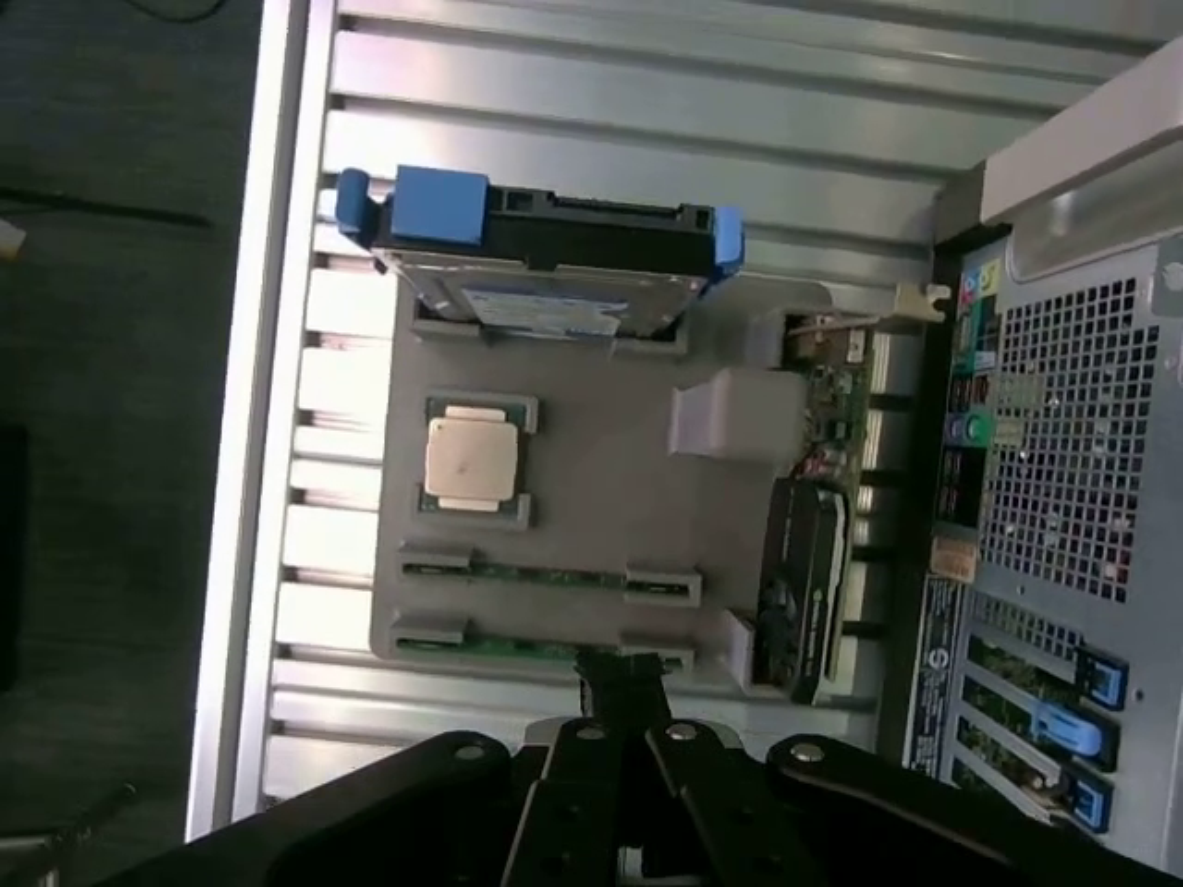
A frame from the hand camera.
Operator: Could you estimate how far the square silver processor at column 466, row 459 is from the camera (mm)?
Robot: Approximately 349 mm.
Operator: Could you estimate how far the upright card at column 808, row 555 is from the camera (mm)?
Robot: Approximately 298 mm.
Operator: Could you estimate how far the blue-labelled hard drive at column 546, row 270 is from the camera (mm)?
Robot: Approximately 215 mm.
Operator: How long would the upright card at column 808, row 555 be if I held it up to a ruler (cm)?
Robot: Around 9.1 cm long.
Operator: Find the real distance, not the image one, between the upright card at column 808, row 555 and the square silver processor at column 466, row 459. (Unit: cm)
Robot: Estimated: 16.2 cm.
